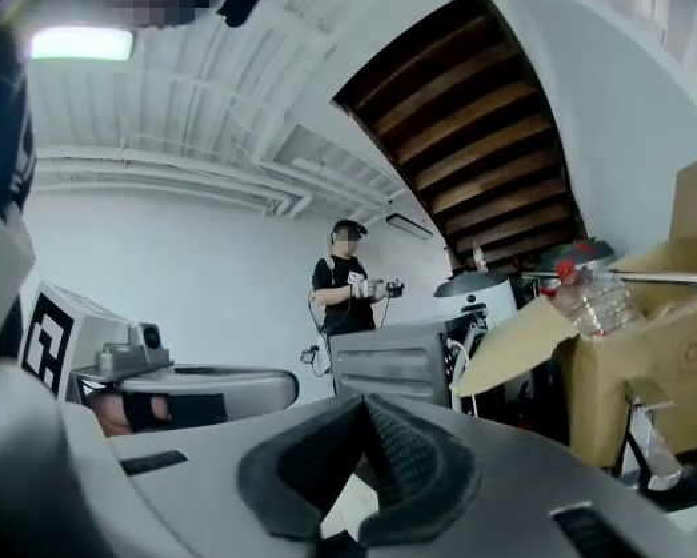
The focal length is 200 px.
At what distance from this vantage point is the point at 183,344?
54.68 inches

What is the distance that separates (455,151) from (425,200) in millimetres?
487

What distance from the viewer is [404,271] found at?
321.2cm

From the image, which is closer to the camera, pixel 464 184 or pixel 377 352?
pixel 377 352

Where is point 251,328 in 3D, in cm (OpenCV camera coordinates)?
(-91.6, 44.8, 176.7)

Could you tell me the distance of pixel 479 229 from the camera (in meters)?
1.746

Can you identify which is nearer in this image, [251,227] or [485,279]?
[485,279]

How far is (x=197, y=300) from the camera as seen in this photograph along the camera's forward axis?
156.3cm

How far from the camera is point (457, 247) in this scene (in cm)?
192.7

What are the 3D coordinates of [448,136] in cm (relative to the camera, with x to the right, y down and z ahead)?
(69.1, -104.6, 118.7)

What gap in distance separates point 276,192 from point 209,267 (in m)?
0.963

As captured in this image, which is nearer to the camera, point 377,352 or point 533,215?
point 377,352

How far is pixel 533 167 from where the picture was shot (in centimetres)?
105.3

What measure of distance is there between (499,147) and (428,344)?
1.541 metres

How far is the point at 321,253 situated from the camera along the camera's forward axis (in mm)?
2480

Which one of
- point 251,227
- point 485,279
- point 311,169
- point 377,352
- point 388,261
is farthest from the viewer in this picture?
point 388,261

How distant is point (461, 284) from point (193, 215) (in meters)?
2.370

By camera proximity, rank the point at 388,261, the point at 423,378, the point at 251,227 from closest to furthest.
the point at 423,378, the point at 251,227, the point at 388,261

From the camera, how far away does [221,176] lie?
1575 millimetres

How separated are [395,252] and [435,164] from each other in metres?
1.820

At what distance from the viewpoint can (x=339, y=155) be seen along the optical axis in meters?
1.931

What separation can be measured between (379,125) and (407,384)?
1719mm

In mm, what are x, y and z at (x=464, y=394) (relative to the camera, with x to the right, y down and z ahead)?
(207, 208, 291)
